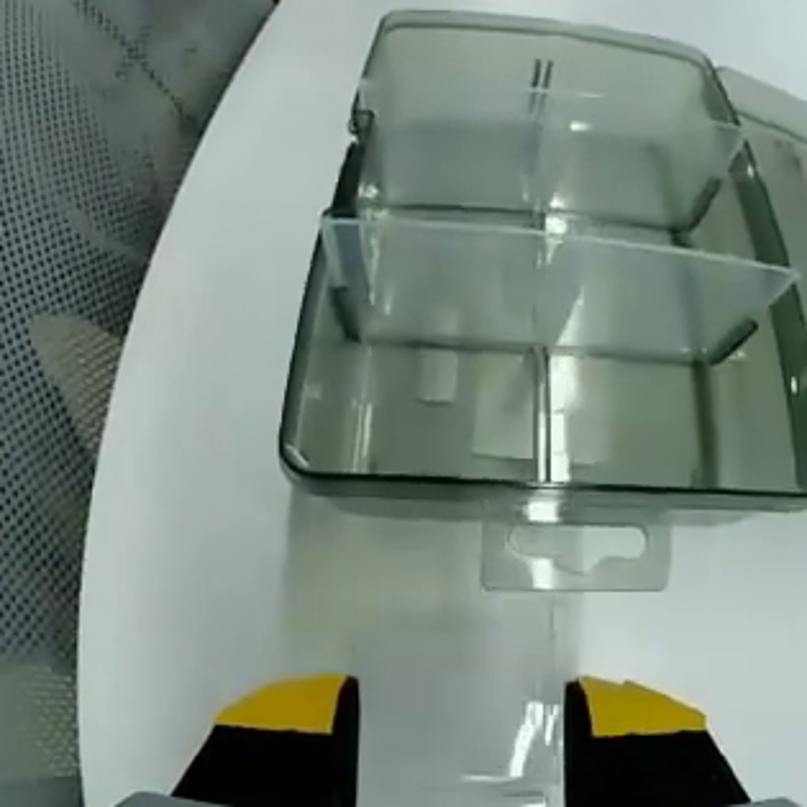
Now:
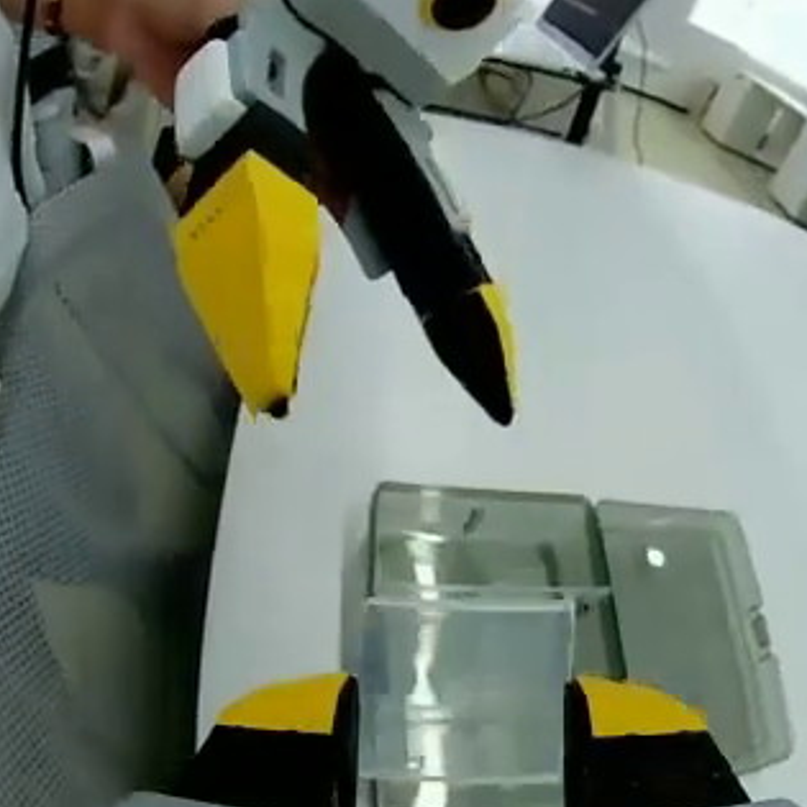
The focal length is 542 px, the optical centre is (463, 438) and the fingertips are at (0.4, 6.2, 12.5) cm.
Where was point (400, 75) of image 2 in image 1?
out of view
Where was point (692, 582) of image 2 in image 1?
out of view
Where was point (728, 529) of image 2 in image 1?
out of view
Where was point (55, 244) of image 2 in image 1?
out of view
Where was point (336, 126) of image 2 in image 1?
out of view
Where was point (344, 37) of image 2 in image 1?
out of view
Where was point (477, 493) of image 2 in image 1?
[540, 28]
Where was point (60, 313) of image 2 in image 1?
out of view
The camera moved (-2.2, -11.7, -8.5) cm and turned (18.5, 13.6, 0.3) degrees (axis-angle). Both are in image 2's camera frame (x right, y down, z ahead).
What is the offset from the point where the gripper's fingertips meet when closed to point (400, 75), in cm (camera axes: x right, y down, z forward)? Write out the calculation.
In image 1: out of view, so can't triangulate
Depth ≈ 16.3 cm
Right of the camera ≈ -2.3 cm
Down from the camera ≈ -13.1 cm
Offset = (right, down, depth) − fingertips = (-2.3, -13.1, 16.3) − (0.4, 6.2, 12.5) = (-2.7, -19.3, 3.8) cm
Between the fingers? no
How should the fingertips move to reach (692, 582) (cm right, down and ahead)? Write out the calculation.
In image 1: out of view, so can't triangulate
Depth ≈ 29.7 cm
Right of the camera ≈ 13.8 cm
Down from the camera ≈ 8.7 cm
Offset = (right, down, depth) − fingertips = (13.8, 8.7, 29.7) − (0.4, 6.2, 12.5) = (13.4, 2.5, 17.2) cm
Between the fingers? no
